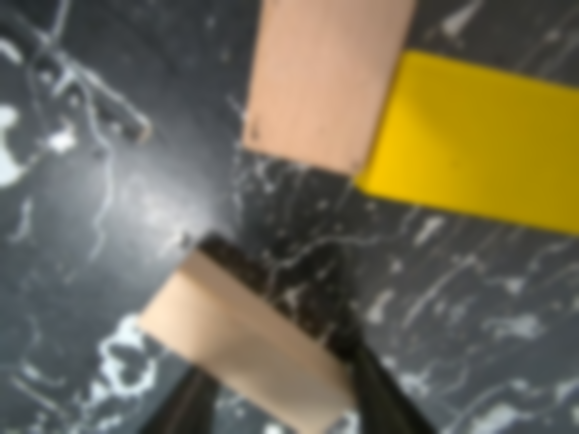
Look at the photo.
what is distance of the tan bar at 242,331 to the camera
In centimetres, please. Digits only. 7.2
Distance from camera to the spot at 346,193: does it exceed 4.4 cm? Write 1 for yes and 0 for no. 1
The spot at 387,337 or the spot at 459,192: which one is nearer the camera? spot at 459,192
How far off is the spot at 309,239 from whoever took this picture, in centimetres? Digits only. 8.0
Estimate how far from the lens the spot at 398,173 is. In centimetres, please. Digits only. 5.8
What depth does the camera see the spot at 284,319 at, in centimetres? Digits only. 8.5
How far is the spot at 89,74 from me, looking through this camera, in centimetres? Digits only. 6.4
